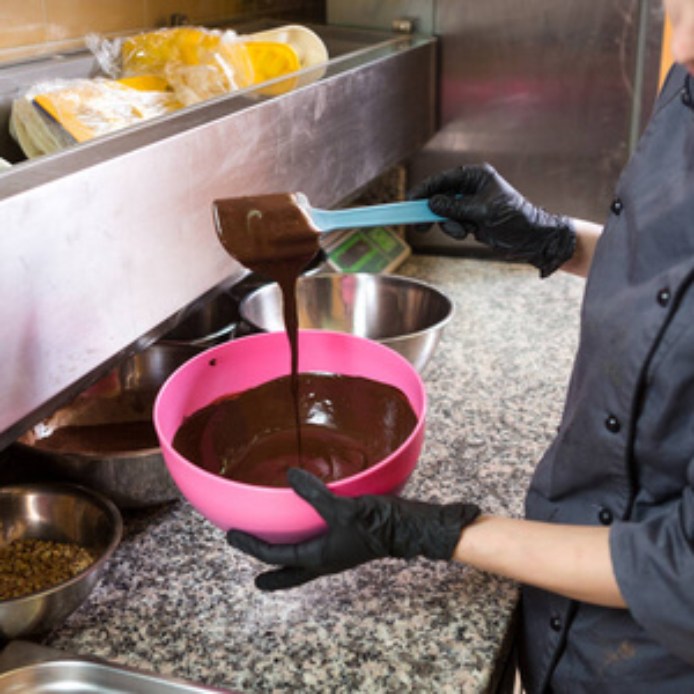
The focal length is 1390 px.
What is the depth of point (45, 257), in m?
1.044
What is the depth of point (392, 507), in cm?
106.3
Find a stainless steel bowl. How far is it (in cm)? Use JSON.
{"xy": [1, 528], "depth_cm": 124.7}
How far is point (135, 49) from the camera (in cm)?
154.9
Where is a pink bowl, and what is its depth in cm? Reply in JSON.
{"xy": [253, 373], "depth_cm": 125.4}
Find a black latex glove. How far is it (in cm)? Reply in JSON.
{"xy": [357, 535], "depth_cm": 104.9}
